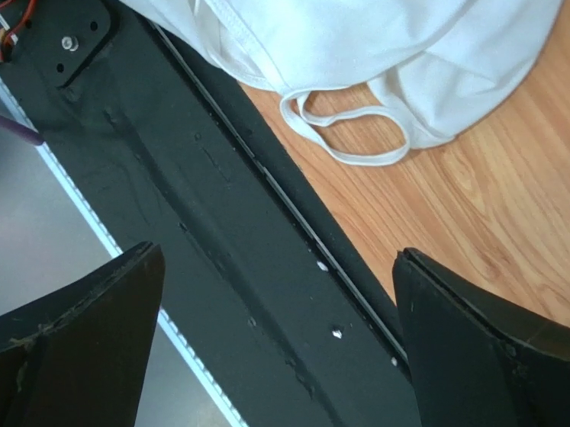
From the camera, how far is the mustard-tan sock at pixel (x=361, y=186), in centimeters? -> Not in frame.
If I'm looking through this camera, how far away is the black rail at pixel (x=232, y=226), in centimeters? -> 32.1
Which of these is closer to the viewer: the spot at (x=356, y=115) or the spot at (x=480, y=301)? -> spot at (x=480, y=301)
